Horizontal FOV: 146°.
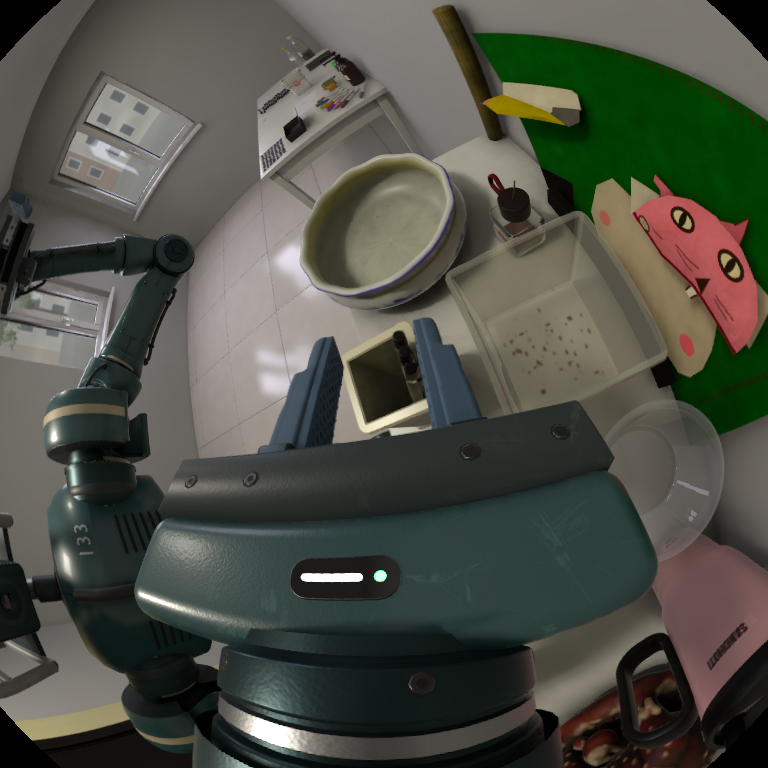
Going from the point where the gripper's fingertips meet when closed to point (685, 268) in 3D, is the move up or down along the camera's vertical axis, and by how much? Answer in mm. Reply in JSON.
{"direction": "up", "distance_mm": 48}

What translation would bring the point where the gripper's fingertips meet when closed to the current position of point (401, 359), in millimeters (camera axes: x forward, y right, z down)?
(32, 14, 5)

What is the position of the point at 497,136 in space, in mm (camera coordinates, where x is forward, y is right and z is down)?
(290, 153, -333)

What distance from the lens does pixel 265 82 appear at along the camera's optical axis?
4.879ft

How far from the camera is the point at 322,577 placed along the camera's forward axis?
0.138ft

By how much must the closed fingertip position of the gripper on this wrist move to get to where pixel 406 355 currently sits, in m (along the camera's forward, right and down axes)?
(0.027, 0.017, 0.003)

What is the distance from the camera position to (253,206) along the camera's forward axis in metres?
2.387

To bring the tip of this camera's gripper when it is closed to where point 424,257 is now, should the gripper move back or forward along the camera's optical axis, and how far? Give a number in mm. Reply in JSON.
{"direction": "forward", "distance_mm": 108}

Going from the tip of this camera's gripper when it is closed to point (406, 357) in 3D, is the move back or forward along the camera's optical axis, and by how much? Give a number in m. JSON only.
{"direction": "forward", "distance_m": 0.028}

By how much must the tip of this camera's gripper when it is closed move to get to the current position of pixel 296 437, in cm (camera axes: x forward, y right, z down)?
(-5.9, -2.4, 3.7)

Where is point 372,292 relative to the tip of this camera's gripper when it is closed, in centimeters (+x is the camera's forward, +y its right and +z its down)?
(14.4, -0.8, -7.2)

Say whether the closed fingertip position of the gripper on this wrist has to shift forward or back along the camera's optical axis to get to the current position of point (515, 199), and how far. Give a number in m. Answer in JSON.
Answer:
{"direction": "forward", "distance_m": 0.070}

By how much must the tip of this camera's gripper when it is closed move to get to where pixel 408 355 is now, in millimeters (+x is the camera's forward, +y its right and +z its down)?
(27, 18, 3)

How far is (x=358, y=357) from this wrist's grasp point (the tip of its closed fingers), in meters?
0.079

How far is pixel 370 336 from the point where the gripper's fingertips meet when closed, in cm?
20.9

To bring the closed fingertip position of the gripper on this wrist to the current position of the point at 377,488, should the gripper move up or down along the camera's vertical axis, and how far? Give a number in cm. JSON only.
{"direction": "down", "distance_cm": 4.0}

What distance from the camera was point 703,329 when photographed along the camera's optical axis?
122mm

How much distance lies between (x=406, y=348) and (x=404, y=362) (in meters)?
0.010
